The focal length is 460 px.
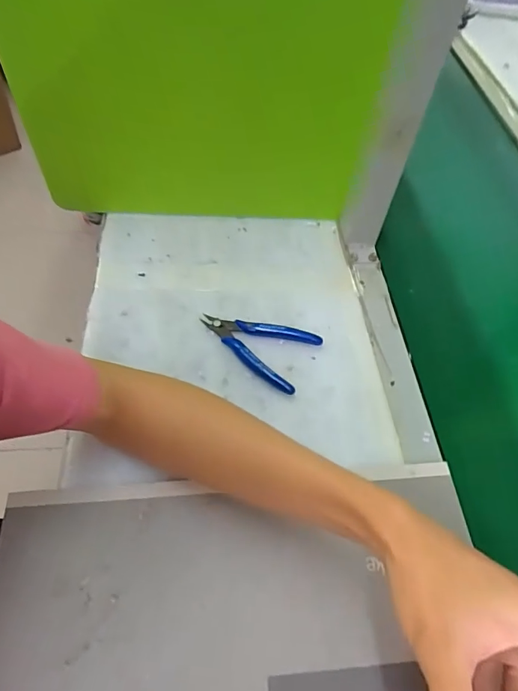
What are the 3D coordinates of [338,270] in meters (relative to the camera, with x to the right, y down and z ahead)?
(0.094, -0.089, 0.549)

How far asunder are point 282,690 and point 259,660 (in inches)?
0.90

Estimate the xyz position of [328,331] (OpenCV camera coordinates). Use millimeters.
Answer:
(74, -14, 494)

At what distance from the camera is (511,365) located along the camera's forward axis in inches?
24.30

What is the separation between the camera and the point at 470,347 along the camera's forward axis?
24.70 inches

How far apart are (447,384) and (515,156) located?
0.432 metres

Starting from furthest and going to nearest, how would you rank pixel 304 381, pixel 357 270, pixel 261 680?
pixel 357 270
pixel 304 381
pixel 261 680

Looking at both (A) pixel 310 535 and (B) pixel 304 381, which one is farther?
(B) pixel 304 381

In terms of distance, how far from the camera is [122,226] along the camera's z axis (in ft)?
1.881

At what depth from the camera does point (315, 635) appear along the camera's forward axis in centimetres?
33.4

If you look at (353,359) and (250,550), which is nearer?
(250,550)

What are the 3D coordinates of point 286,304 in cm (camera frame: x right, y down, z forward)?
(3.1, -4.4, 50.6)

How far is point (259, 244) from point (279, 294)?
90 millimetres

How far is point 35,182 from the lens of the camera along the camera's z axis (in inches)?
72.64

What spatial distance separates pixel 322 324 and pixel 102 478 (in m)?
0.263

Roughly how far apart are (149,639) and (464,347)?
51.0 centimetres

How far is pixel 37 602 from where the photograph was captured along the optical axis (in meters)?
0.330

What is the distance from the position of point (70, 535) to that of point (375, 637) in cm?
24.1

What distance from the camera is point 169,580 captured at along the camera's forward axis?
1.147 ft

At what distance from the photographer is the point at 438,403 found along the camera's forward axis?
0.632 metres

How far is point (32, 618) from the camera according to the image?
0.324 metres

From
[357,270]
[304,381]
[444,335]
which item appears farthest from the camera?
[444,335]

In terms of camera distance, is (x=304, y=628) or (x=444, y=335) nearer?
(x=304, y=628)
